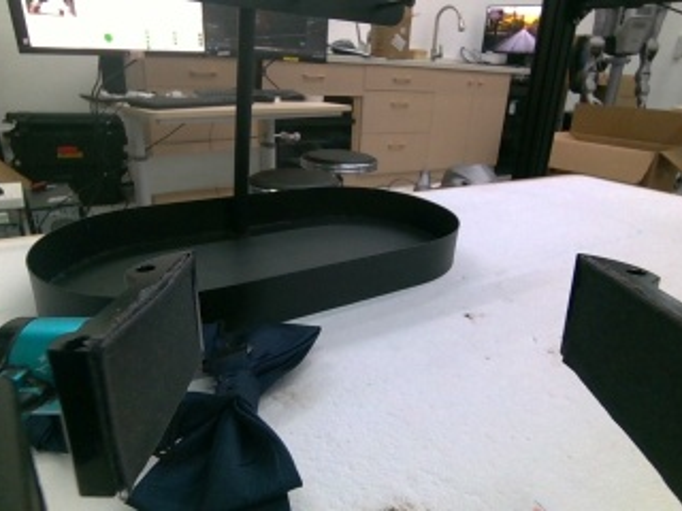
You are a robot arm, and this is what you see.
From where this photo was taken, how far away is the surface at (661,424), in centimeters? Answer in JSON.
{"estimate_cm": 7.3}
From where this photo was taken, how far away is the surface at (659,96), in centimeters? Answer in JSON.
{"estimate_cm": 395.9}
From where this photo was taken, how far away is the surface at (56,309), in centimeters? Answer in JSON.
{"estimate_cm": 22.4}
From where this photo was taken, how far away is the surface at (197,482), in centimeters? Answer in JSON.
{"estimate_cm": 14.8}
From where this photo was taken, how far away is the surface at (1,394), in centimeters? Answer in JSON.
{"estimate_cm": 5.8}
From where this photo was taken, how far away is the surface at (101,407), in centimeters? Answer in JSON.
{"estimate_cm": 6.2}
